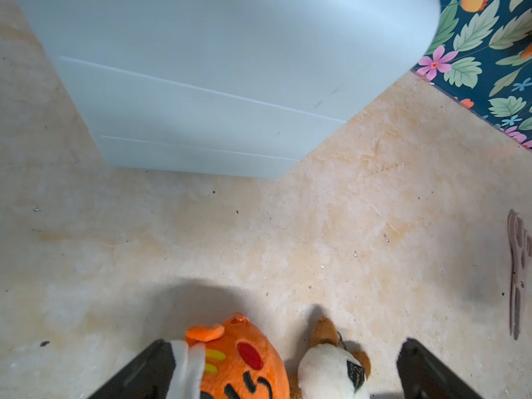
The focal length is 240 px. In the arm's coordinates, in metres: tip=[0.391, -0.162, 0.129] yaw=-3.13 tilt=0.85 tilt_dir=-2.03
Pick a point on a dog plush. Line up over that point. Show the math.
Dog plush: pixel (328, 388)
Going straight down, the gripper lands at: (234, 322)
Gap right in the picture ≈ 0.072 m
Gap up in the picture ≈ -0.049 m
Picture right, in the arm's axes = (cos(yaw), sin(yaw)) = (cos(-3.13), sin(-3.13)) = (-1.000, -0.012)
Picture up, in the arm's axes = (-sin(yaw), cos(yaw)) = (0.012, -1.000)
Move = gap right * picture right + gap up * picture up = 0.072 * (-1.000, -0.012) + (-0.049) * (0.012, -1.000) = (-0.073, 0.048) m
Goal = tip + move = (0.391, -0.162) + (-0.073, 0.048) = (0.318, -0.114) m
Length of the move = sqrt((-0.073)^2 + 0.048^2) = 0.087 m
Lined up before moving (within 0.02 m)? 0.087 >= 0.02, so no
